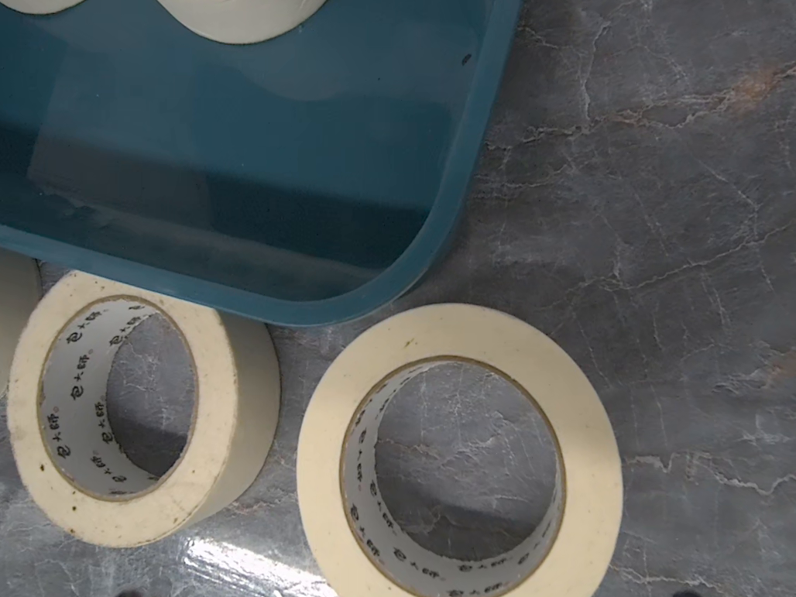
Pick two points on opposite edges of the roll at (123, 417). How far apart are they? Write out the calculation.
True span ≈ 12.0 cm
Edges: (8, 386), (265, 457)
Span in the image = √((265 - 8)² + (457 - 386)²) = 267 px
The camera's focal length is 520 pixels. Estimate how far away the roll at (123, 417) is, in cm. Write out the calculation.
Depth = focal length · true span / span in the image = 520 · 12.0 / 267 = 23.4 cm
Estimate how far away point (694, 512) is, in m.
0.195
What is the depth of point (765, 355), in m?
0.193
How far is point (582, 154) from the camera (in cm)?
21.3
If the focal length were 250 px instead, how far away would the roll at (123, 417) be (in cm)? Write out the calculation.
Depth = focal length · true span / span in the image = 250 · 12.0 / 267 = 11.2 cm
